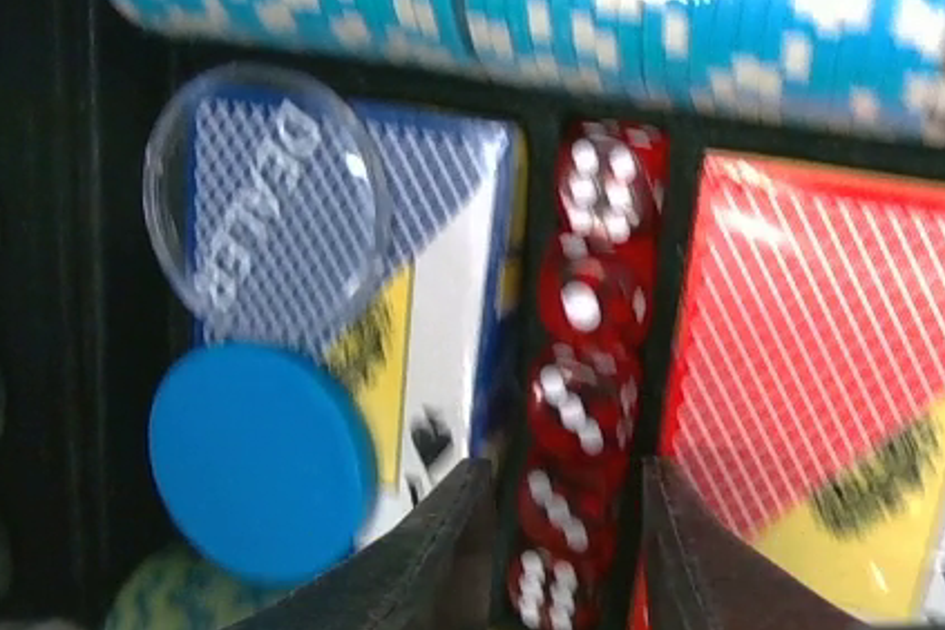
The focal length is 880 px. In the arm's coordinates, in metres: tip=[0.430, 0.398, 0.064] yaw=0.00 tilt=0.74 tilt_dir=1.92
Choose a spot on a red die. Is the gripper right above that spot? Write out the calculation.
Red die: pixel (550, 586)
Spot straight below the gripper: (588, 459)
Offset right in the picture ≈ -0.009 m
Offset up in the picture ≈ -0.026 m
Picture right, in the arm's axes = (cos(yaw), sin(yaw)) = (cos(0.00), sin(0.00)) = (1.000, 0.000)
Picture up, in the arm's axes = (-sin(yaw), cos(yaw)) = (0.000, 1.000)
Move = offset right × picture right + offset up × picture up = -0.009 × (1.000, 0.000) + (-0.026) × (0.000, 1.000) = (-0.009, -0.026) m
New position = tip + move = (0.430, 0.398) + (-0.009, -0.026) = (0.421, 0.372) m
Distance to move = √((-0.009)² + (-0.026)²) = 0.028 m
Lined up (within 0.02 m)? 0.028 ≥ 0.02, so no
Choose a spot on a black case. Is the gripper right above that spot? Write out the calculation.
Black case: pixel (70, 94)
Spot straight below the gripper: (588, 459)
Offset right in the picture ≈ -0.091 m
Offset up in the picture ≈ 0.066 m
Picture right, in the arm's axes = (cos(yaw), sin(yaw)) = (cos(0.00), sin(0.00)) = (1.000, 0.000)
Picture up, in the arm's axes = (-sin(yaw), cos(yaw)) = (0.000, 1.000)
Move = offset right × picture right + offset up × picture up = -0.091 × (1.000, 0.000) + 0.066 × (0.000, 1.000) = (-0.091, 0.066) m
New position = tip + move = (0.430, 0.398) + (-0.091, 0.066) = (0.339, 0.464) m
Distance to move = √((-0.091)² + 0.066²) = 0.112 m
Lined up (within 0.02 m)? 0.112 ≥ 0.02, so no
